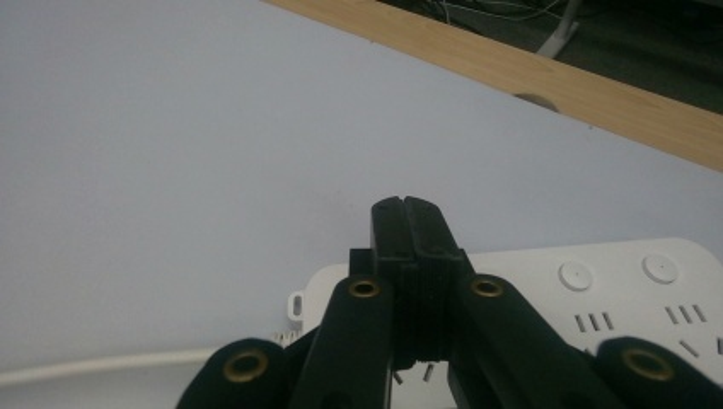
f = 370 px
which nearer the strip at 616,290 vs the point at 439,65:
The strip at 616,290
